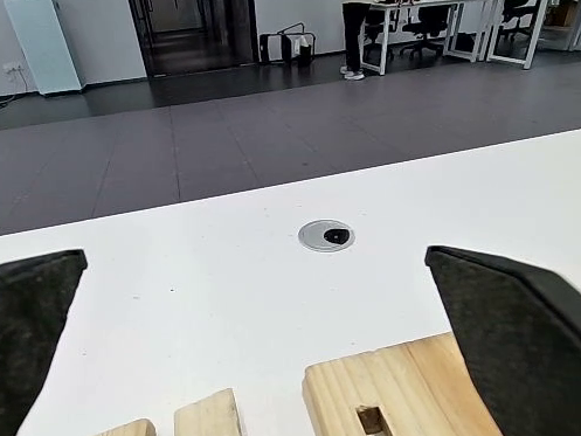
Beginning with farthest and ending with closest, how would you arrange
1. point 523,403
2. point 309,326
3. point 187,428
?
point 309,326, point 187,428, point 523,403

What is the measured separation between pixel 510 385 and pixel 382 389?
0.157m

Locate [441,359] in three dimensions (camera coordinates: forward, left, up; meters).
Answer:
(0.222, -0.097, -0.091)

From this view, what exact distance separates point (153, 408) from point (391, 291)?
8.52 inches

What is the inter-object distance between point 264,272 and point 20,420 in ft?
0.964

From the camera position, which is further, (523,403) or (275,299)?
(275,299)

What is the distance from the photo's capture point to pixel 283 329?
0.288 m

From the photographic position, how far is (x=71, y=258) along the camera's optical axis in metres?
0.088

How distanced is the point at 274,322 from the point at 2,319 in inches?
9.67

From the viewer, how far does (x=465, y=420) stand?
0.186 meters

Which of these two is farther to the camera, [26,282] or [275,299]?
[275,299]

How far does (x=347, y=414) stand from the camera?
195mm

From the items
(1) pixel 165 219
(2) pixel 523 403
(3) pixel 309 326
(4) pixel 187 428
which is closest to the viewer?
(2) pixel 523 403

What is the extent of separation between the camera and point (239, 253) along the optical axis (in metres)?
0.391

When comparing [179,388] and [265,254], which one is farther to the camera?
[265,254]

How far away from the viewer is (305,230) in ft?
1.386

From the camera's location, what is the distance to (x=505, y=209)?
44.2cm

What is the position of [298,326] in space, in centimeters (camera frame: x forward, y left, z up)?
(28.9, -0.7, -9.1)

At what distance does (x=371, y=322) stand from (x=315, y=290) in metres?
0.062

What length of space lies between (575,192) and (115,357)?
56.5cm

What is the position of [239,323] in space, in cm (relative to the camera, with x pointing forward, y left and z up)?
(29.7, 4.5, -9.1)

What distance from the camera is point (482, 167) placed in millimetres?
554

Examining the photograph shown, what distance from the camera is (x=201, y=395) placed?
23.2 centimetres
